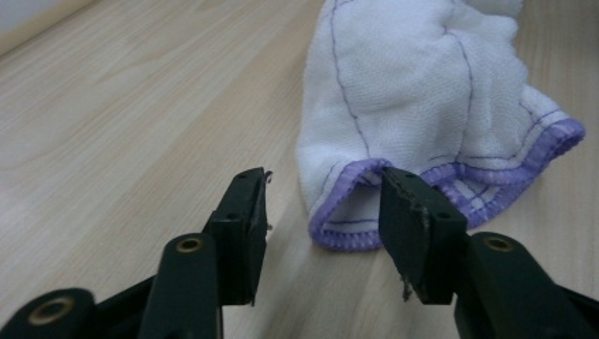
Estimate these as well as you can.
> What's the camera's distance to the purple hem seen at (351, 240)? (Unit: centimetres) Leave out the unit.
11.4
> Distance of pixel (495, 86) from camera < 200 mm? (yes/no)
yes
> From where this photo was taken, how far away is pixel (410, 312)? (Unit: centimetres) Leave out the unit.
10.2
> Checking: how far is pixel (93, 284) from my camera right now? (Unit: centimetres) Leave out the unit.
10.9
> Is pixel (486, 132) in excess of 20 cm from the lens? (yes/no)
no
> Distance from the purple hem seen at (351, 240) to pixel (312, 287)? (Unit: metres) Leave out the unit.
0.022
